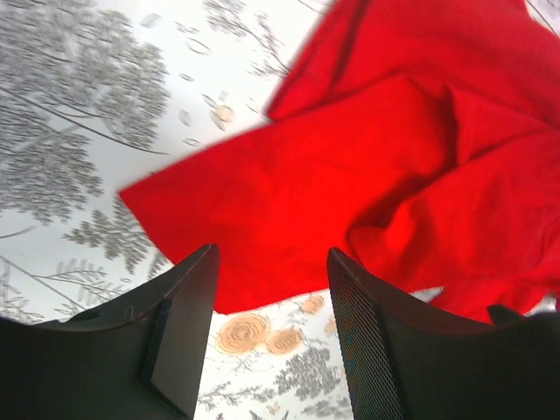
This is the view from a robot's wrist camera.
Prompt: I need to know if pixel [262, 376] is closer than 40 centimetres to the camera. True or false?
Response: true

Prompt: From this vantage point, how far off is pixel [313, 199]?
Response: 20.7 centimetres

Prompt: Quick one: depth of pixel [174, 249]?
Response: 19.2 centimetres

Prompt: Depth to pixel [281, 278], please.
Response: 23.1 centimetres

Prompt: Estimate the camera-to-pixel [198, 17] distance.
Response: 14.4 centimetres

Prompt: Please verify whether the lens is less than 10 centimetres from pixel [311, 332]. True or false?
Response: false

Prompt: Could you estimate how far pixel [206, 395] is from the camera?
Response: 26.8 centimetres

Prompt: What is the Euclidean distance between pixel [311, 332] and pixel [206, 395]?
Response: 9.6 centimetres

